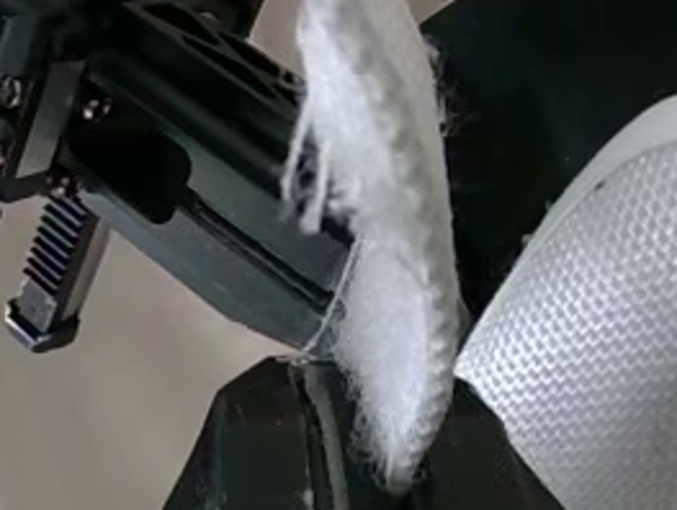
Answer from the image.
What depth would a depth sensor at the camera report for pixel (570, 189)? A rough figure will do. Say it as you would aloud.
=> thirteen centimetres
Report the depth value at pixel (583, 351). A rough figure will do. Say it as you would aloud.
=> twelve centimetres
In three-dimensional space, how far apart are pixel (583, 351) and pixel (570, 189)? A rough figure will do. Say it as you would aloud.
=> two centimetres
